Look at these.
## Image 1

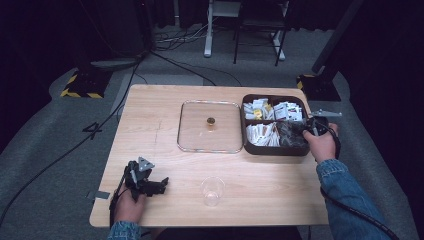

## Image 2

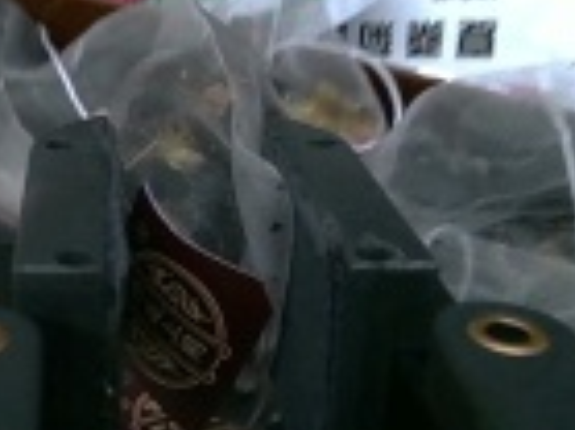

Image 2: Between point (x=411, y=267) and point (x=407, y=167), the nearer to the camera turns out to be point (x=411, y=267).
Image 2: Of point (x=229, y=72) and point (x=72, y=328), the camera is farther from point (x=229, y=72).
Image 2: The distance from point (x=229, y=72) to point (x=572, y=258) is 0.059 m.
